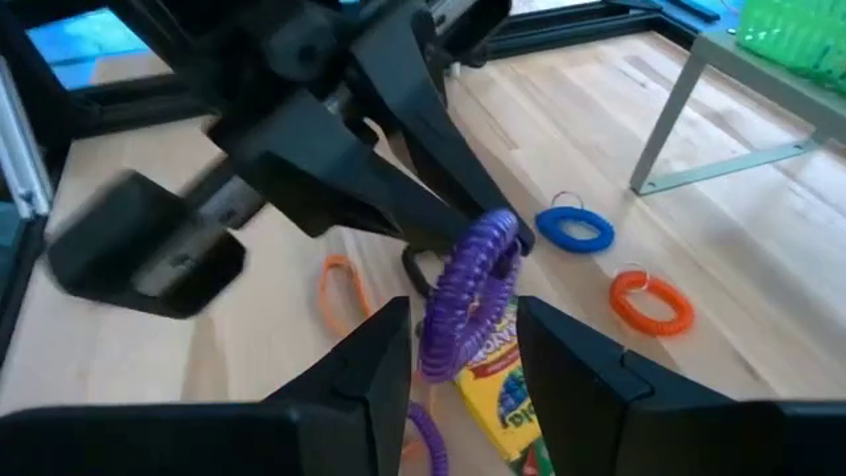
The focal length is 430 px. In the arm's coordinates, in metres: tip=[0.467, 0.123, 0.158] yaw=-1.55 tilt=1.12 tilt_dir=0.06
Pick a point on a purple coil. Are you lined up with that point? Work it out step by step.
Purple coil: pixel (483, 265)
Where the gripper would land if it went straight down: (473, 308)
Error right in the image ≈ 0.003 m
Error up in the image ≈ 0.003 m
Image right, in the arm's axes = (cos(yaw), sin(yaw)) = (cos(-1.55), sin(-1.55)) = (0.021, -1.000)
Image up, in the arm's axes = (-sin(yaw), cos(yaw)) = (1.000, 0.021)
Move = error right × image right + error up × image up = 0.003 × (0.021, -1.000) + 0.003 × (1.000, 0.021) = (0.003, -0.003) m
Goal = tip + move = (0.467, 0.123) + (0.003, -0.003) = (0.470, 0.120) m
Length of the move = √(0.003² + (-0.003)²) = 0.004 m
Lined up (within 0.02 m)? 0.004 < 0.02, so yes
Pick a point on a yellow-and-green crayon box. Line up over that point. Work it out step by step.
Yellow-and-green crayon box: pixel (492, 384)
Where the gripper would land if it went straight down: (473, 308)
Error right in the image ≈ 0.013 m
Error up in the image ≈ 0.049 m, ignoring height (the point only appears below the landing spot because of the viewpoint)
Image right, in the arm's axes = (cos(yaw), sin(yaw)) = (cos(-1.55), sin(-1.55)) = (0.021, -1.000)
Image up, in the arm's axes = (-sin(yaw), cos(yaw)) = (1.000, 0.021)
Move = error right × image right + error up × image up = 0.013 × (0.021, -1.000) + 0.049 × (1.000, 0.021) = (0.049, -0.012) m
Goal = tip + move = (0.467, 0.123) + (0.049, -0.012) = (0.516, 0.111) m
Length of the move = √(0.049² + (-0.012)²) = 0.050 m
Lined up already (within 0.02 m)? 0.050 ≥ 0.02, so no
